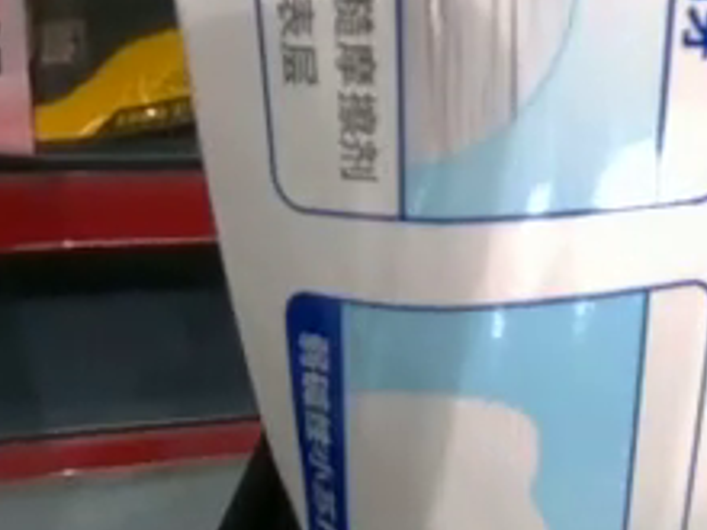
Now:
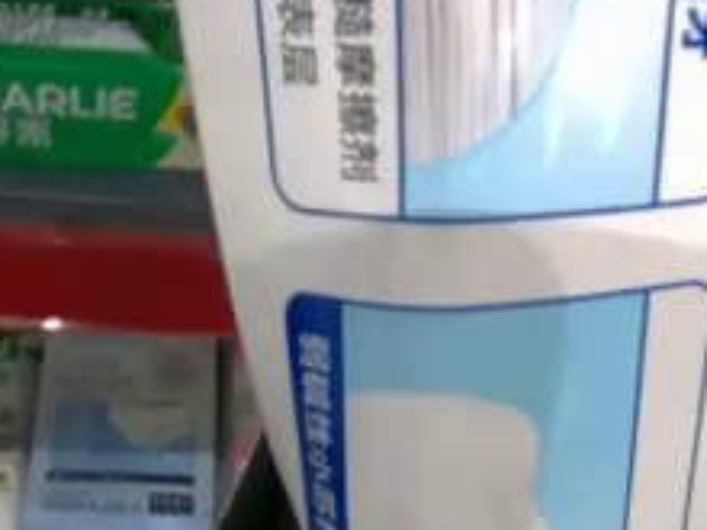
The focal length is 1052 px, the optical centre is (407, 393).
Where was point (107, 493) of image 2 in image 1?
out of view
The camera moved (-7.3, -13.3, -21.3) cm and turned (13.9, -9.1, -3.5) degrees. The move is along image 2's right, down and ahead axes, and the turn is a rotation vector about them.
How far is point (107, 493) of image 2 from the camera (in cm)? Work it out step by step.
In image 1: out of view, so can't triangulate
Depth by eye ≈ 70.1 cm
